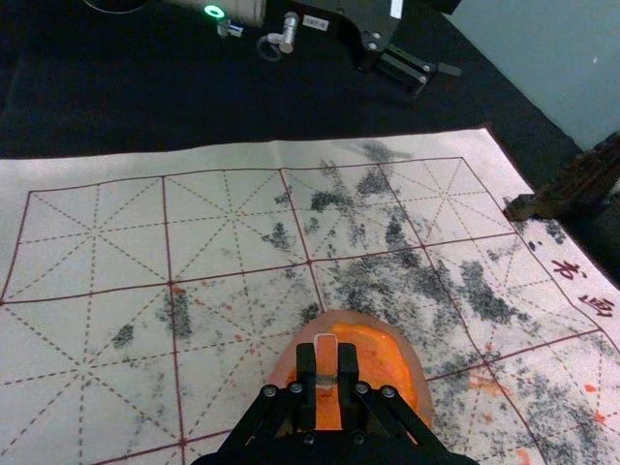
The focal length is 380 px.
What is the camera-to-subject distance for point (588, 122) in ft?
1.399

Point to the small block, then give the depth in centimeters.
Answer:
(326,345), 15.4 centimeters

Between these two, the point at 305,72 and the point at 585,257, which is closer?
the point at 585,257

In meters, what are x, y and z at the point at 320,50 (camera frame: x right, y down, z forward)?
(0.016, -0.231, 0.483)

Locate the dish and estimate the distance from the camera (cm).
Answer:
(392,373), 22.9 cm

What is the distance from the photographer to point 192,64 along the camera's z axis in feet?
1.374

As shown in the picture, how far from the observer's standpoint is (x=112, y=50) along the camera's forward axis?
412 mm

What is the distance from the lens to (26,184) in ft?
0.952

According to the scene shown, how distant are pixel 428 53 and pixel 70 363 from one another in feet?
1.783

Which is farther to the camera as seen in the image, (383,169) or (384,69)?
(383,169)

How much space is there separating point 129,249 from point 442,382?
230mm

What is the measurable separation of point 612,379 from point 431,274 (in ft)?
0.442

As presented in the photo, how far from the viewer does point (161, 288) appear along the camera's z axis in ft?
0.836

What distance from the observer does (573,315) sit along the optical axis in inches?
11.32

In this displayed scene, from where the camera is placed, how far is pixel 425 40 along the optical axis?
55.2 centimetres

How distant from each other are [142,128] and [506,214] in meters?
0.343

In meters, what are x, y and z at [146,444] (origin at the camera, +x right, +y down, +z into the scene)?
(-0.085, 0.112, 0.200)

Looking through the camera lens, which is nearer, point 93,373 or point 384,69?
point 93,373

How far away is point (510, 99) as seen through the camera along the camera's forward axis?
481 mm
